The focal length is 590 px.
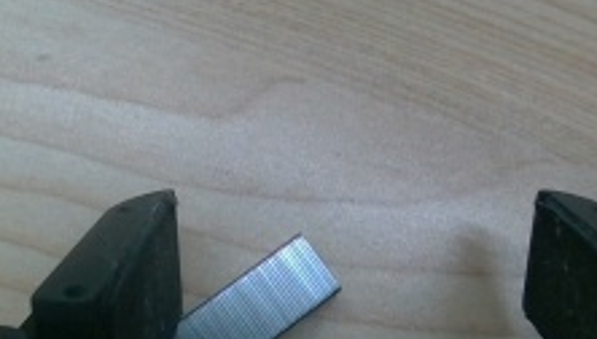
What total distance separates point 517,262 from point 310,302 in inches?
1.68

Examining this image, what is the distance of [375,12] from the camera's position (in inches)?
4.96

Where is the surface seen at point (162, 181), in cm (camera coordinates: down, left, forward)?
(0.2, 2.6, 11.5)

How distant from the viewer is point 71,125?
0.385 ft

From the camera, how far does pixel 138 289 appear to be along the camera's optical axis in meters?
0.072

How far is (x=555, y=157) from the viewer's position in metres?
0.119

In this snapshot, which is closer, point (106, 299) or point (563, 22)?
point (106, 299)

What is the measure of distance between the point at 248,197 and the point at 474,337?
0.051 meters

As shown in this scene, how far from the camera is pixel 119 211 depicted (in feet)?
0.281

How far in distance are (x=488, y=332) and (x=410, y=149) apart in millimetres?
39

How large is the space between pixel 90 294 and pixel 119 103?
64 mm

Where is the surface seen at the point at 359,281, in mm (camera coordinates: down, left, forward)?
(21, -12, 111)

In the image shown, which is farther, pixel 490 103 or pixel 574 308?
pixel 490 103

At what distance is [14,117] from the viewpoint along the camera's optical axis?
0.117 meters

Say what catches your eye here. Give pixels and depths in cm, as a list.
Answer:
- staple strip (251, 316): 10.1 cm
- desk (412, 41): 12.5 cm

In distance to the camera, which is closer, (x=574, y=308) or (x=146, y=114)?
(x=574, y=308)

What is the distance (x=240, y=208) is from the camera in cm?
11.4

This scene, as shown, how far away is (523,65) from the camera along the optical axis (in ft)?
0.408
